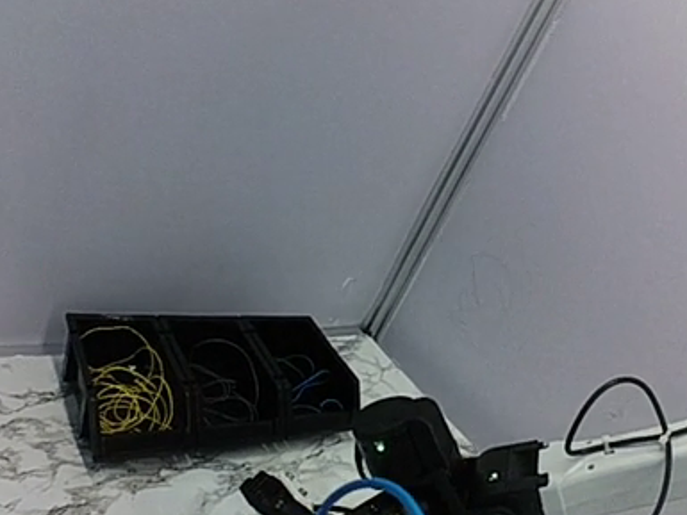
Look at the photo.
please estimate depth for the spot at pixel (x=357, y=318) 43.3 inches
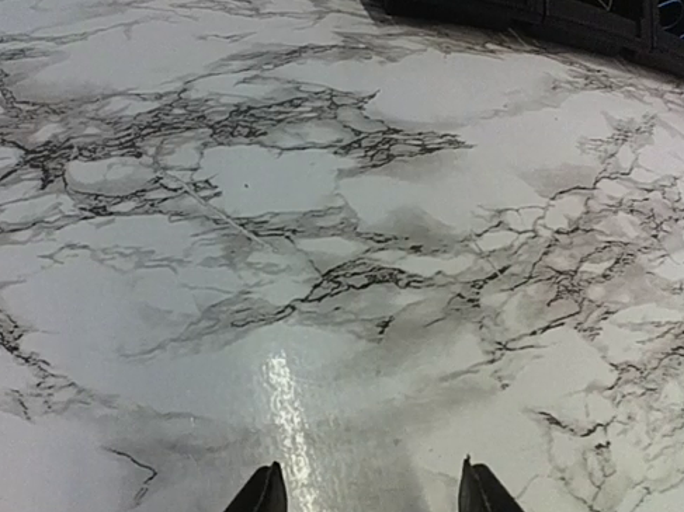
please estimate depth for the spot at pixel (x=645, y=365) 6.1 inches
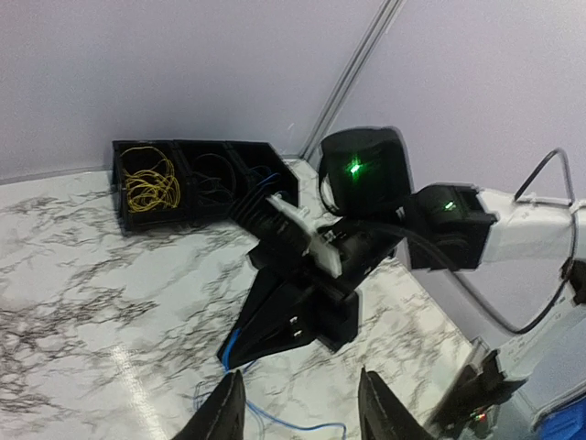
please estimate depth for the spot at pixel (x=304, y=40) 24.9 inches
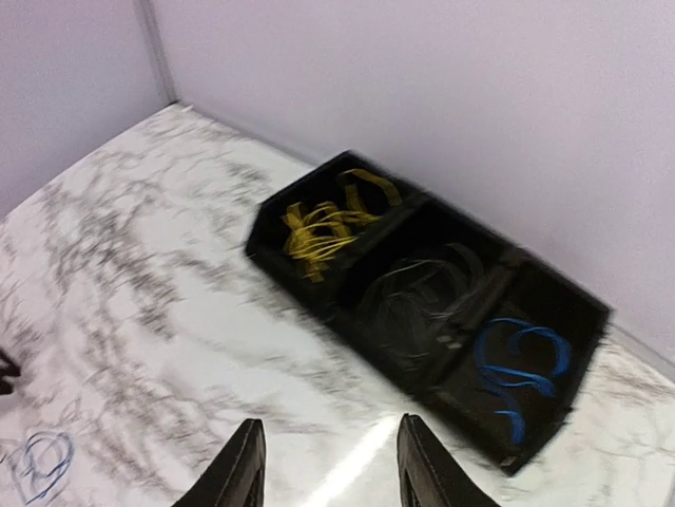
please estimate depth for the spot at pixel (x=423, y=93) 14.8 inches
